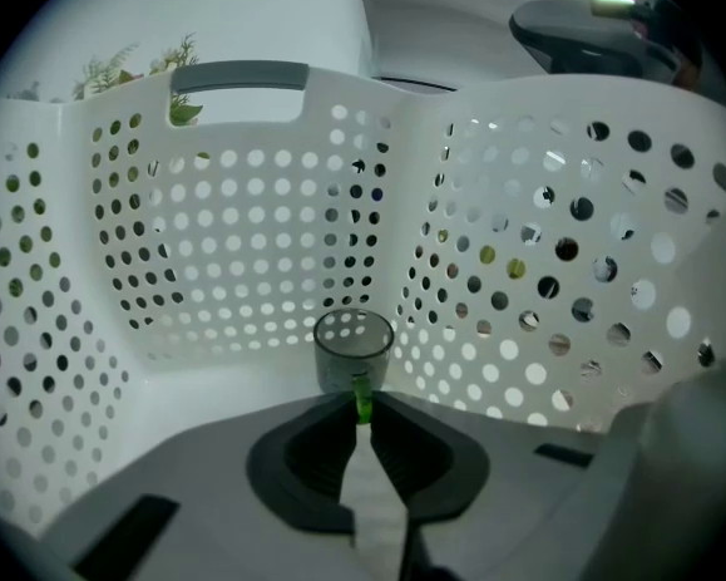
Say which is more distant from the camera: pixel (507,177) or pixel (414,208).
pixel (414,208)
Say which is more distant from the camera: pixel (243,215) or pixel (403,223).
pixel (403,223)
Say which is more distant from the camera: pixel (459,187) or pixel (346,231).
pixel (346,231)
What distance is there between pixel (355,404) and pixel (243,215) (m)?
about 0.121 m
